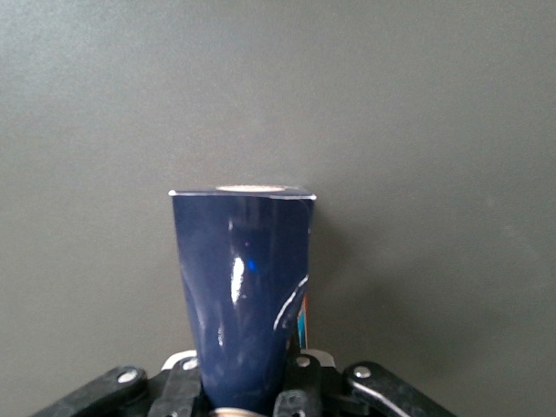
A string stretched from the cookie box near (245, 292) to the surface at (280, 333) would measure 0.018 meters.
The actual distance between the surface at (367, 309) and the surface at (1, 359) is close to 0.244 meters.
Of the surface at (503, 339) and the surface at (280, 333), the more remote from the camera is the surface at (503, 339).
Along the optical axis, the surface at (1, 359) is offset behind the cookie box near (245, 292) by 0.125 meters.
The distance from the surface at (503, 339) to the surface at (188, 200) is 0.222 meters.
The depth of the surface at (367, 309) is 0.223 meters.
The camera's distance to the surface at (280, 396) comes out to 0.089 meters.
